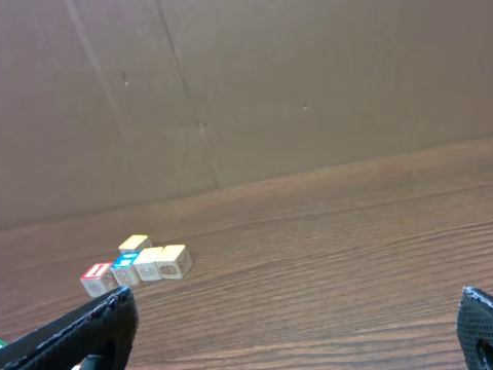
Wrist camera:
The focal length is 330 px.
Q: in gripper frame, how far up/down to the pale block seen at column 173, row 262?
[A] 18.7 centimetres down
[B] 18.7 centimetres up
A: A
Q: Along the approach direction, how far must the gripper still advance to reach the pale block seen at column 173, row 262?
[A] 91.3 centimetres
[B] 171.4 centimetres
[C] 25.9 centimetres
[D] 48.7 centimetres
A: C
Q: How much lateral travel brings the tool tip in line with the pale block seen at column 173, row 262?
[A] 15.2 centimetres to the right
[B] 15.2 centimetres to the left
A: B
